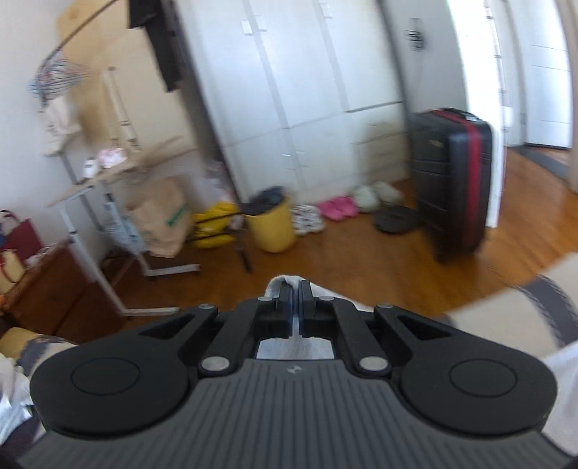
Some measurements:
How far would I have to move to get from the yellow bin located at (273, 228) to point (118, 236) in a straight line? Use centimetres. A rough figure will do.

90 cm

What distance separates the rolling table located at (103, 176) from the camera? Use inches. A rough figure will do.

32 in

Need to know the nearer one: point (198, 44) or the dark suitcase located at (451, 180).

The dark suitcase located at (451, 180)

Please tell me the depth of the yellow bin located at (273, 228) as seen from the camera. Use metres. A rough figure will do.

1.24 m

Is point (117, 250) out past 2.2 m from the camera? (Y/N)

N

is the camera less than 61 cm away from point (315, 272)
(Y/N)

N

